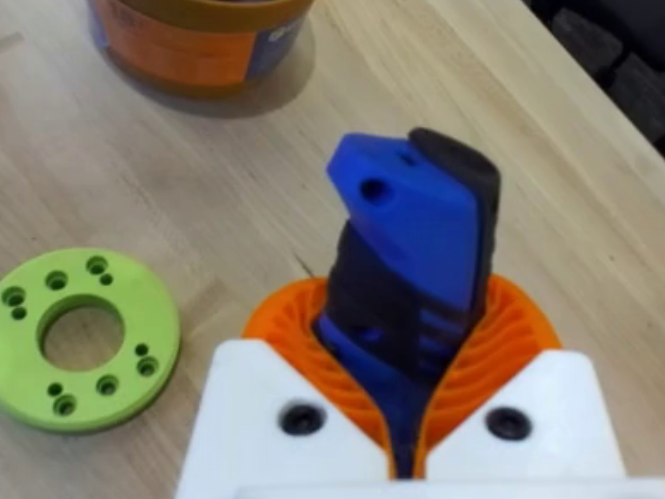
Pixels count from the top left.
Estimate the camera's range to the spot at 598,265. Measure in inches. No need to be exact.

Around 18 in

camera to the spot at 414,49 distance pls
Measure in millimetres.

Around 473 mm

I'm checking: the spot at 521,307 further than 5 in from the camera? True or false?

True

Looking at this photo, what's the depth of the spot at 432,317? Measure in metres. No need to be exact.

Around 0.16 m

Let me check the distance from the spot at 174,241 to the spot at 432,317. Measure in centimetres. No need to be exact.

Around 24 cm

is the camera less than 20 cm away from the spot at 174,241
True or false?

False

